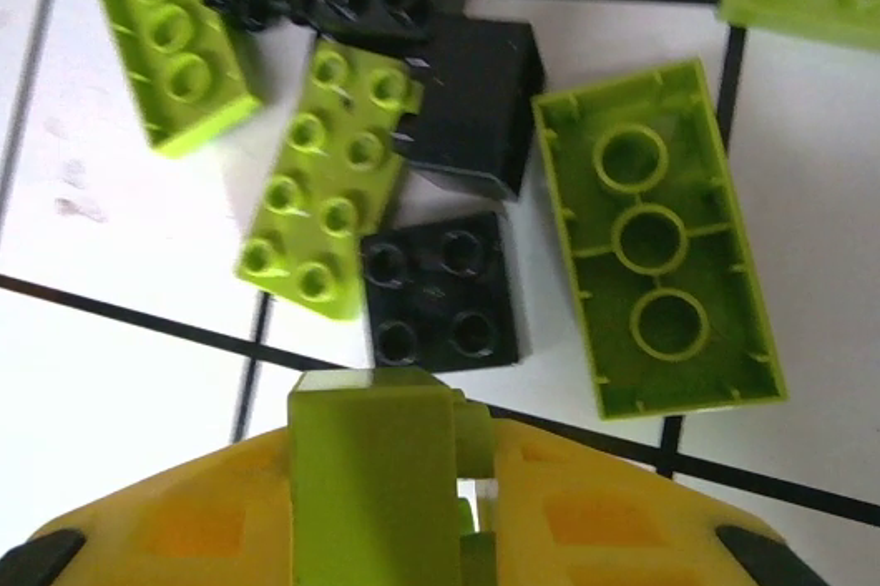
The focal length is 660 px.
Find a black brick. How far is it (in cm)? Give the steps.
Pixel: (447, 296)
Opposite edges: (426, 222), (453, 372)
Size in pixels = sqrt((453 - 426)**2 + (372 - 222)**2) = 152 px
True size ~ 3.1 cm
Depth = focal length * true size / size in pixels = 660 * 3.1 / 152 = 13.5 cm
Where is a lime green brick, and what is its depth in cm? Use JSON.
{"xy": [376, 478], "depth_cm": 6.9}
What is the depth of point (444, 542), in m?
0.068
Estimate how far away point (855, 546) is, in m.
0.123
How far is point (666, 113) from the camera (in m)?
0.130
